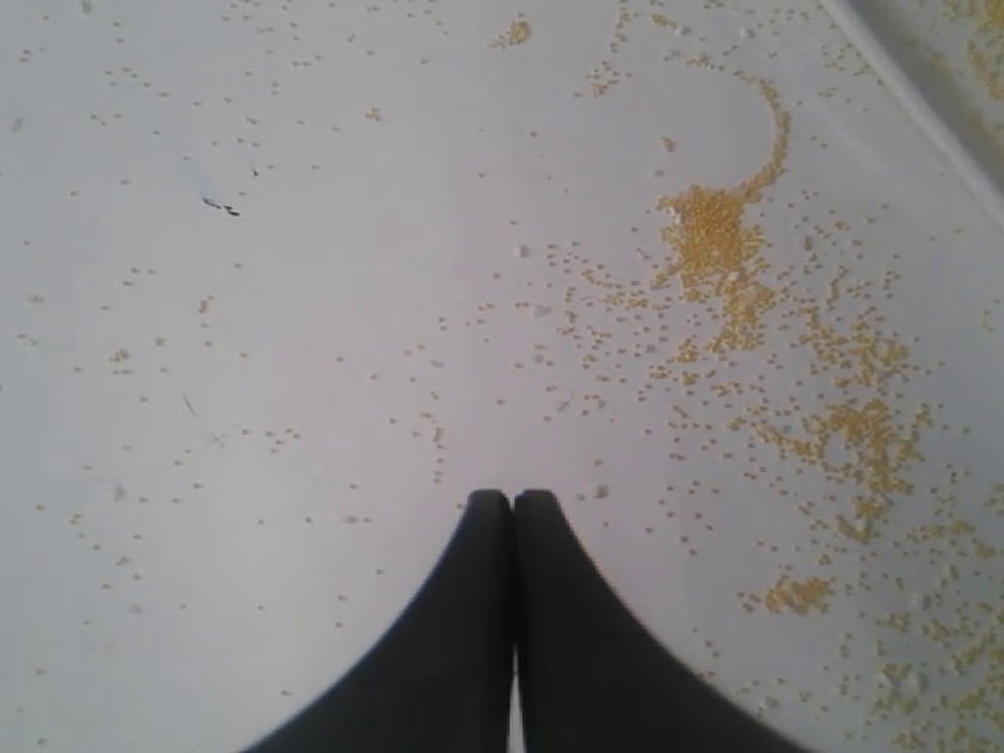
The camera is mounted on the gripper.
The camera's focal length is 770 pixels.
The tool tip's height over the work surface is 13.1cm.
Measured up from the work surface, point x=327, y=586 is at 0.0cm.
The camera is 25.4cm above the work surface.
